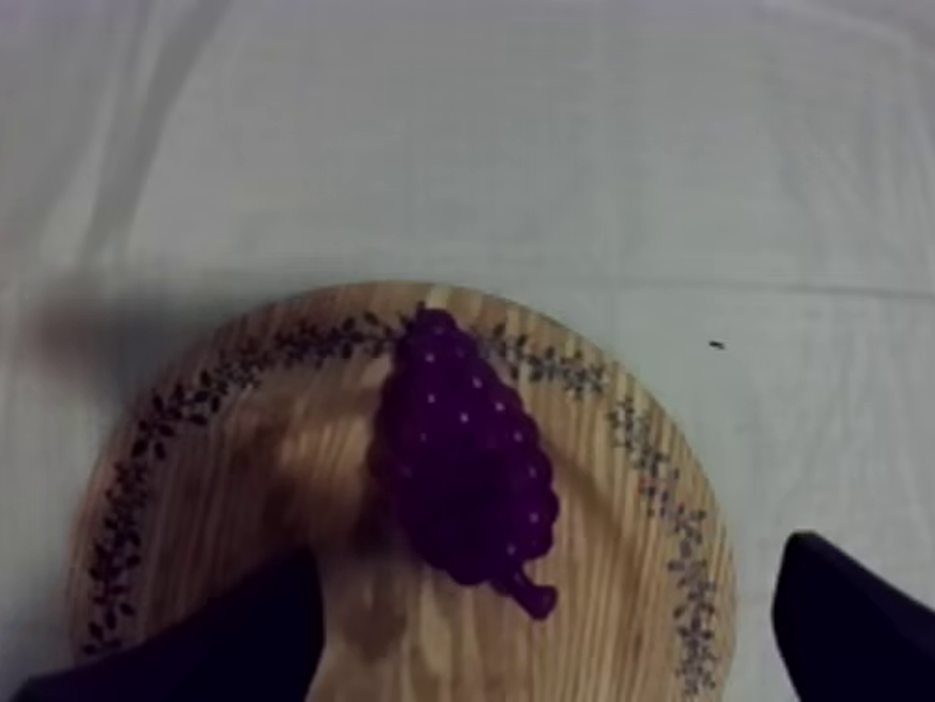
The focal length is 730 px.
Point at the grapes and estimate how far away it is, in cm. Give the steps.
Pixel: (463, 458)
Edges: (396, 524), (535, 426)
Span in the image = √((535 − 396)² + (524 − 426)²) = 170 px
Real span ≈ 8.5 cm
Depth = focal length × real span ÷ span in the image = 730 × 8.5 ÷ 170 = 36.5 cm
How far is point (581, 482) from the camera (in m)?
0.365
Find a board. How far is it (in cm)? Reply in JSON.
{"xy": [187, 488], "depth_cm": 32.0}
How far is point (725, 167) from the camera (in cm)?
42.0
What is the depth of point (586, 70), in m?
0.415
